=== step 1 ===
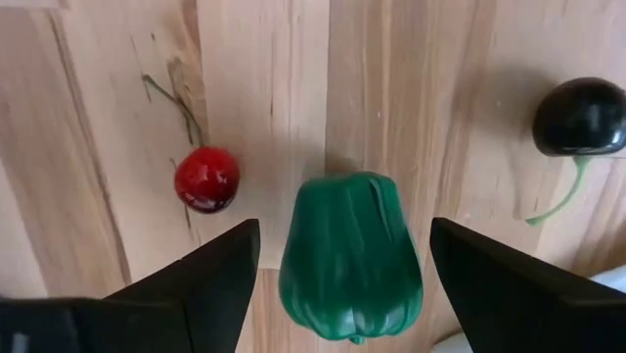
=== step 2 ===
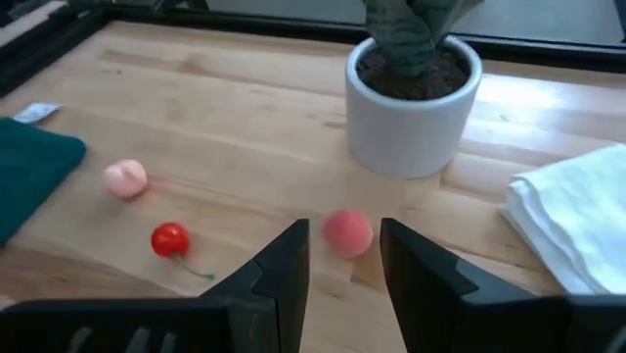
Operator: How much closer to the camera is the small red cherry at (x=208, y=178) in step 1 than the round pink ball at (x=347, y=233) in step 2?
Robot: 9.5cm.
